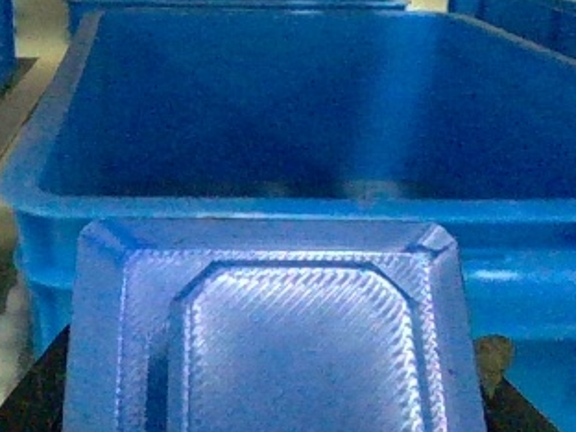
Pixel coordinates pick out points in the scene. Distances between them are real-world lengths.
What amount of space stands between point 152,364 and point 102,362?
0.046ft

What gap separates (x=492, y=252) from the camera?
261mm

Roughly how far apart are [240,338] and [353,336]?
10 mm

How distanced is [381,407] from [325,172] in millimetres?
641

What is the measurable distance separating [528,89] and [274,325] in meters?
0.50

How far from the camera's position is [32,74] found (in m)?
0.97

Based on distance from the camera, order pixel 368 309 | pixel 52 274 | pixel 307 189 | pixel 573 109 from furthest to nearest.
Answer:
pixel 307 189, pixel 573 109, pixel 52 274, pixel 368 309

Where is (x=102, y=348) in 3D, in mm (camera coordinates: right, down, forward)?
(-20, 14, 80)

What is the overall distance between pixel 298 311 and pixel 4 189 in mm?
199

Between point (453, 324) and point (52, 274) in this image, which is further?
point (52, 274)

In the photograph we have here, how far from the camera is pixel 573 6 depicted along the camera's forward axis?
755 millimetres

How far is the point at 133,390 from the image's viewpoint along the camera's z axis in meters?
0.08

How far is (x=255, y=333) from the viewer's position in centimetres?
6.7

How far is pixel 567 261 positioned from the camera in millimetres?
261

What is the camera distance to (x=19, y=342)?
456 millimetres

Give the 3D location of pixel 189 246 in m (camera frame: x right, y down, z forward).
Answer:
(-0.010, 0.003, 0.071)

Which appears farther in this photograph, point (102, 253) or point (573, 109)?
point (573, 109)

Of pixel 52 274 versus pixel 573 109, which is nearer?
pixel 52 274

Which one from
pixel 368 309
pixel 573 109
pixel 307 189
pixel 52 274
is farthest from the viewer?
pixel 307 189

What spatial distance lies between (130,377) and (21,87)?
2.992ft

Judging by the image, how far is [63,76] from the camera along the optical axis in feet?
1.31

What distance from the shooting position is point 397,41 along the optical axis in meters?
0.67

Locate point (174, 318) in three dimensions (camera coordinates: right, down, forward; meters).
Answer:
(-0.010, 0.009, 0.067)
